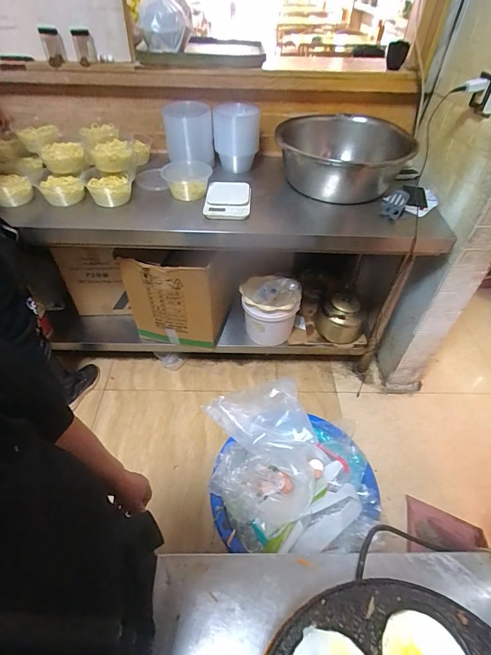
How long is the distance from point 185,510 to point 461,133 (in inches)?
65.61

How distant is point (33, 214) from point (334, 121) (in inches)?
46.89

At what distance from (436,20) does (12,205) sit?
1.562 m

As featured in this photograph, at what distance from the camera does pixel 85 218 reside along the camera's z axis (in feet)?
3.749

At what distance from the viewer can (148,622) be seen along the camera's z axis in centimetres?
39.2

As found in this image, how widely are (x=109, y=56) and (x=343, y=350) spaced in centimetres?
144.2

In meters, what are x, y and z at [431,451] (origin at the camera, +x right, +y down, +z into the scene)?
(0.776, 0.516, 1.441)

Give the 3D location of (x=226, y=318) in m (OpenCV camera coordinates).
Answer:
(-0.084, -0.038, 1.491)

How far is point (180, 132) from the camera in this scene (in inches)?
49.32

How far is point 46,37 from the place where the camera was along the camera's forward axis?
1.165m

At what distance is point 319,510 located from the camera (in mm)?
848

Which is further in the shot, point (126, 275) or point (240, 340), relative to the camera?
point (240, 340)

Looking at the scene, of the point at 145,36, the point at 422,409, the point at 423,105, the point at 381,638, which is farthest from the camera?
the point at 422,409

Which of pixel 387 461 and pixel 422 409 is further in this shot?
pixel 422 409

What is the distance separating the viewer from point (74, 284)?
4.972 feet

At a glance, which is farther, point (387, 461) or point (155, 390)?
point (155, 390)

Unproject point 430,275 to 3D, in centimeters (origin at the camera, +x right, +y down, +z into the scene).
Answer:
(67.7, -19.0, 126.9)

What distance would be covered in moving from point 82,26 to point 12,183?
22.69 inches

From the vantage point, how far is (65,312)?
1.554 metres

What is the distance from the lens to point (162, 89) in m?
1.252

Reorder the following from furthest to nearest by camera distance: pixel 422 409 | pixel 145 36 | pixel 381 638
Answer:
pixel 422 409 → pixel 145 36 → pixel 381 638

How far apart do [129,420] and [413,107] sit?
1.728m

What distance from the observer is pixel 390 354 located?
1656 millimetres
